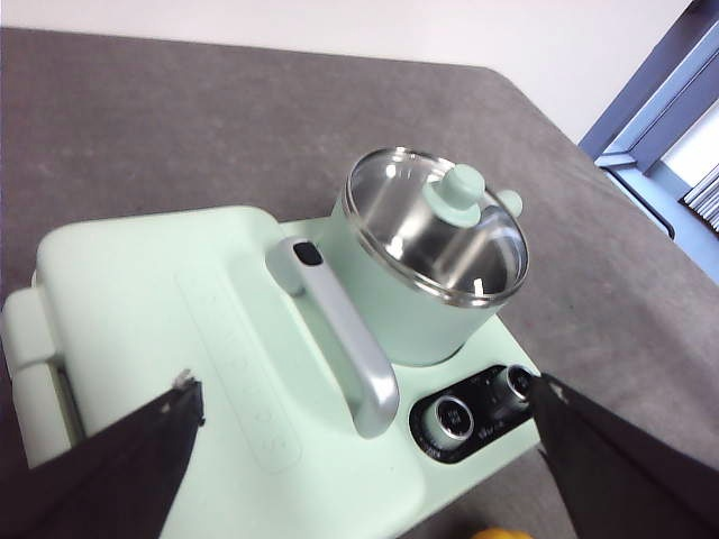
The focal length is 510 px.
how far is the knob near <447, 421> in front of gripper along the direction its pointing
19.4 centimeters
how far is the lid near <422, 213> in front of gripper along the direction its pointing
26.8 centimeters
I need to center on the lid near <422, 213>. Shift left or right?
Right
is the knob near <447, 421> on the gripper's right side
Yep
